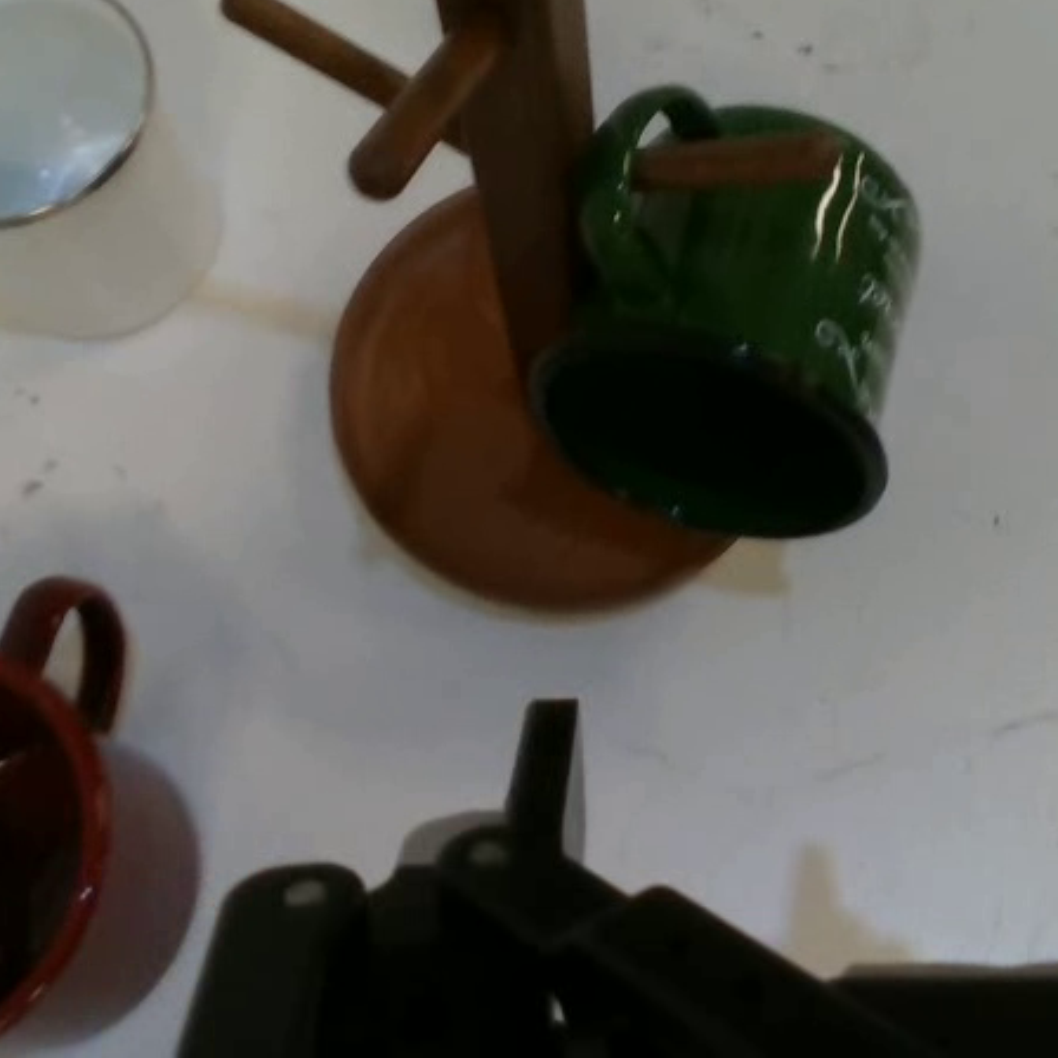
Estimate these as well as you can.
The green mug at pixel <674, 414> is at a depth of 39.0cm.
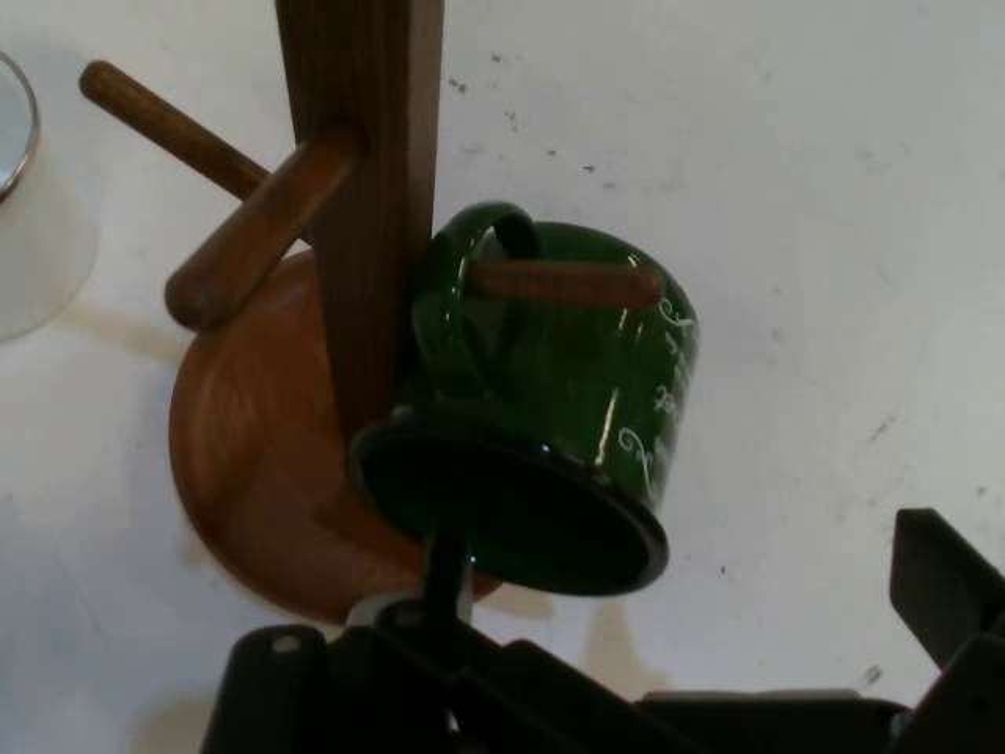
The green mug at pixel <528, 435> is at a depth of 22.7cm.
